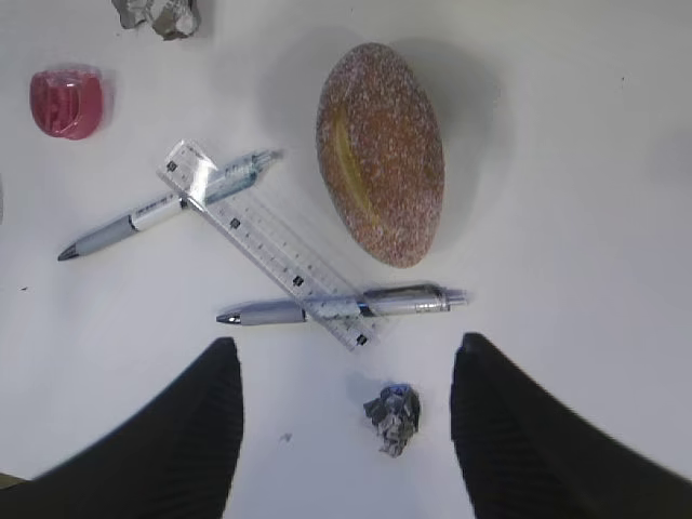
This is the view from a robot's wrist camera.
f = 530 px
To push the wad @ x=394, y=420 toward the ruler @ x=270, y=244, which side of the wad @ x=394, y=420 does my hand go on, right or left, from the camera's view? right
If the bread @ x=380, y=150 and the ruler @ x=270, y=244 swapped places, which way would the bread @ x=380, y=150 have to move across the image, left or right? left
Scrolling through this picture from its lower end, which of the bread @ x=380, y=150 or the wad @ x=394, y=420 do you come across first? the wad
If the picture were mirrored top-to-bottom, would the bread @ x=380, y=150 then sit nearer the top edge than the wad @ x=394, y=420? no
